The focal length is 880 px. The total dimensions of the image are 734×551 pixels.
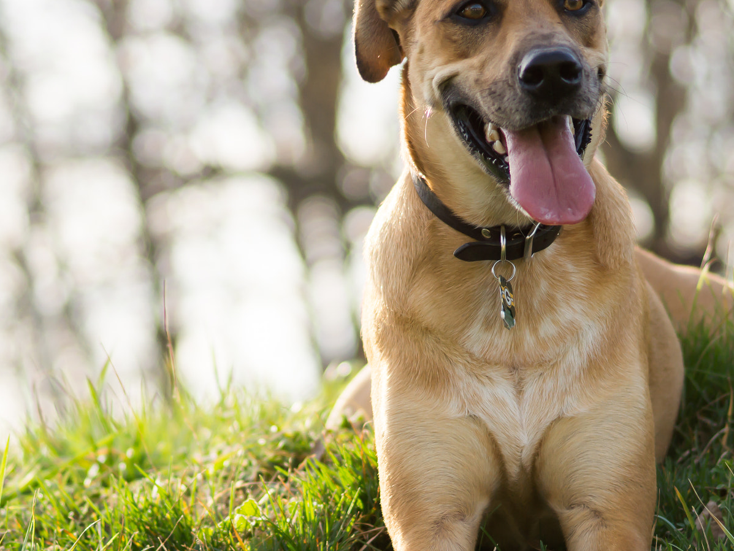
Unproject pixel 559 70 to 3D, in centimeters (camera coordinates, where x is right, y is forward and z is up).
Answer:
(59, 280, 63)

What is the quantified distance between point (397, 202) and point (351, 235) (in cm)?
1064

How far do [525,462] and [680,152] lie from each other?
11.7 meters

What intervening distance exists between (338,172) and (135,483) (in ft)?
33.7

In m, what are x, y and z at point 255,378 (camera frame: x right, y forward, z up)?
(-0.63, 4.86, -0.58)

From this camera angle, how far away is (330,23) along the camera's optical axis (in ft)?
44.9

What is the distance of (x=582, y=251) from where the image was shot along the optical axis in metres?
3.16

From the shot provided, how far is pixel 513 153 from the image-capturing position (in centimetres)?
292

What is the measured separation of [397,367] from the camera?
3.00 m

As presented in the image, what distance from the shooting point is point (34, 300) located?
14036 millimetres

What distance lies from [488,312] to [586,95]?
2.51ft

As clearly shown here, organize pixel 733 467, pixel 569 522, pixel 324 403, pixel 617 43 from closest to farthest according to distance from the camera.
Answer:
pixel 569 522, pixel 733 467, pixel 324 403, pixel 617 43

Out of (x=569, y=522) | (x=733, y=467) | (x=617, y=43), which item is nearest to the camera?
(x=569, y=522)

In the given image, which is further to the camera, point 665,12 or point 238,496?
point 665,12

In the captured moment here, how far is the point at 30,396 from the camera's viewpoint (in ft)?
14.6

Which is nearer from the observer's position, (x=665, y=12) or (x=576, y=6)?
(x=576, y=6)

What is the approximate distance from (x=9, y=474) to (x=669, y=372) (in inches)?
120

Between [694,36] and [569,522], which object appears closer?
[569,522]

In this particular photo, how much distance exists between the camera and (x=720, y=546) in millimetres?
2614

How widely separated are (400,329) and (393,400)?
261mm

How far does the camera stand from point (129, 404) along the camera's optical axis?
163 inches

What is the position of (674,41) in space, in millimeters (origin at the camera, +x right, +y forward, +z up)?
(4462, 13397, 3397)

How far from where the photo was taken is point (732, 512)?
302 cm
